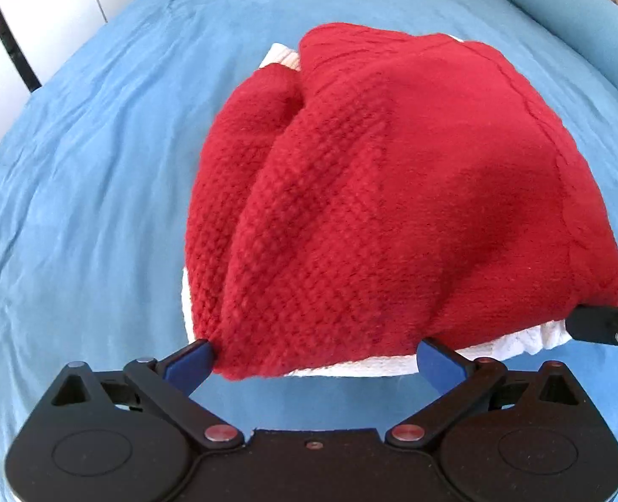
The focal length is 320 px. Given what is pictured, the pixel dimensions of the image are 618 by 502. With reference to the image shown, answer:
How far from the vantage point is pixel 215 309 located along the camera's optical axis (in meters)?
0.136

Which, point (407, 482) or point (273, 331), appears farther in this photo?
point (273, 331)

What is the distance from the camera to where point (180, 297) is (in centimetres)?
20.8

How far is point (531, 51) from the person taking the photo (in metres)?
0.362

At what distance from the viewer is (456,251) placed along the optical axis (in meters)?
0.124

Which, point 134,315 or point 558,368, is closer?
point 558,368

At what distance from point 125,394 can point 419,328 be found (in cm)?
11.7

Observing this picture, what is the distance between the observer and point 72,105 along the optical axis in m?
0.355

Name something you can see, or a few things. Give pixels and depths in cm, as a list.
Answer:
- red sweater (386, 196): 13.1 cm

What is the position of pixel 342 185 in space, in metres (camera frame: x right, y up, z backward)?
(0.014, 0.028, -0.134)

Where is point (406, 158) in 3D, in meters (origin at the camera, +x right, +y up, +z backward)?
(0.042, 0.041, -0.130)

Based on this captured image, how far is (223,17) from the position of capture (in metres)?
0.445

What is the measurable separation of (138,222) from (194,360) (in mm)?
175

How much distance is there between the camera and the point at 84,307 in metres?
0.207

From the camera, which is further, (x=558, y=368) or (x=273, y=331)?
(x=273, y=331)

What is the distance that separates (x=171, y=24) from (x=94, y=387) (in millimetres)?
662

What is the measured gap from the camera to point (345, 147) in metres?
0.132

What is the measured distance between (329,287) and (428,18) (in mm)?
534
